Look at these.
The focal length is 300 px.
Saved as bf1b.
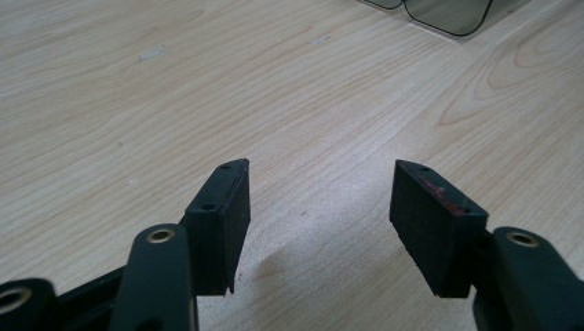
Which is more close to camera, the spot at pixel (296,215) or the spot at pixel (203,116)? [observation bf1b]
The spot at pixel (296,215) sits closer.
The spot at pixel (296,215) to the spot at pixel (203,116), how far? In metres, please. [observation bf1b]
Looks like 0.086m.
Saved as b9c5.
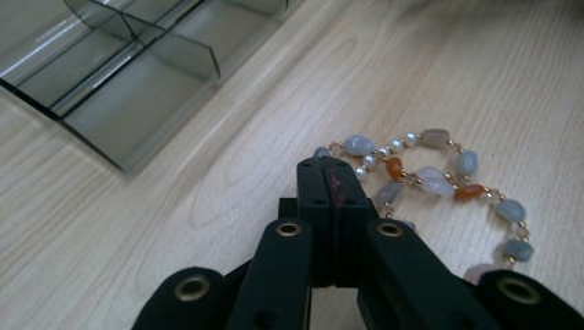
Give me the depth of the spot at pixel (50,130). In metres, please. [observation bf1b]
0.176m, roughly.
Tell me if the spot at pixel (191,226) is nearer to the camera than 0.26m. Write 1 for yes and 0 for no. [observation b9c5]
1
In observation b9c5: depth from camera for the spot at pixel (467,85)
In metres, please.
0.139m, roughly.
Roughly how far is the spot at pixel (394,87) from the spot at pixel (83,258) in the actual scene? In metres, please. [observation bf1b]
Around 0.180m, point to point.
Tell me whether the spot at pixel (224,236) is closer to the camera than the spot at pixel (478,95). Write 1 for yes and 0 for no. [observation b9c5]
1
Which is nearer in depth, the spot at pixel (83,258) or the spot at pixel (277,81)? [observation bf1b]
That would be the spot at pixel (83,258).
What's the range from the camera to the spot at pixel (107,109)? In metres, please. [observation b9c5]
0.151m from the camera.
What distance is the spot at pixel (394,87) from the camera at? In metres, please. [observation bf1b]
I'd say 0.178m.
